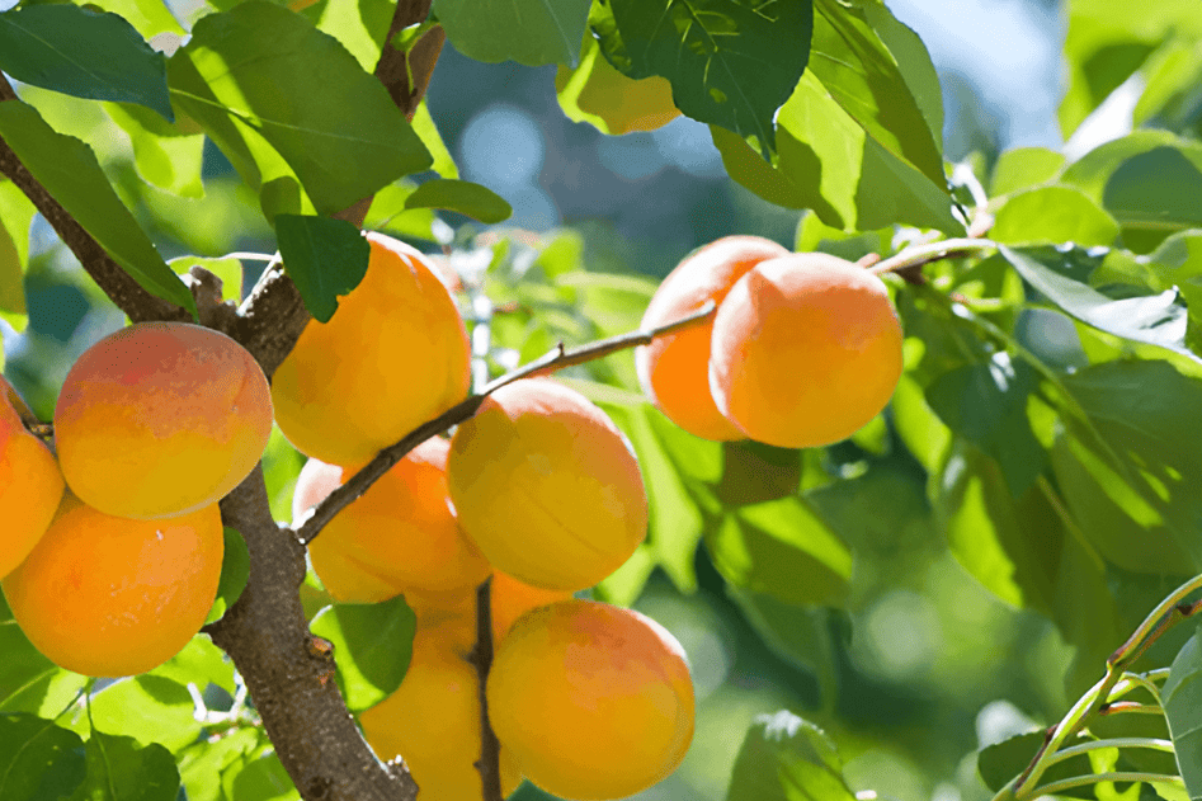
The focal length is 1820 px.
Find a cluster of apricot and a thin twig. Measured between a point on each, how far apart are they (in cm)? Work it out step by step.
Cluster of apricot: pixel (481, 528), depth ≈ 41.4 cm
Thin twig: pixel (471, 410), depth ≈ 41.7 cm
Difference across the image ≈ 2.7 cm
Depth difference = 41.7 − 41.4 = 0.3 cm
Straight-line distance = √(difference across the image² + depth difference²) = √(2.7² + 0.3²) = 2.7 cm
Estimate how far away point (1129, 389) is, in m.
0.452
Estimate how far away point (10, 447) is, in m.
0.334
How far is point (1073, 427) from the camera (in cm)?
47.4
